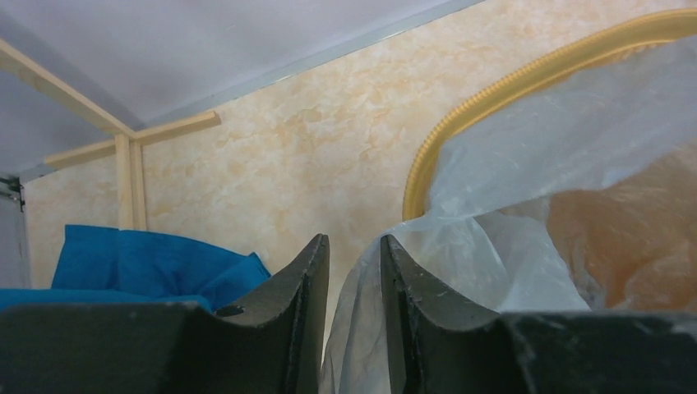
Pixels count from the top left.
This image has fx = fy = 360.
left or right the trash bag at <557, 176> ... right
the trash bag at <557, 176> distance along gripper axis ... 3.8 cm
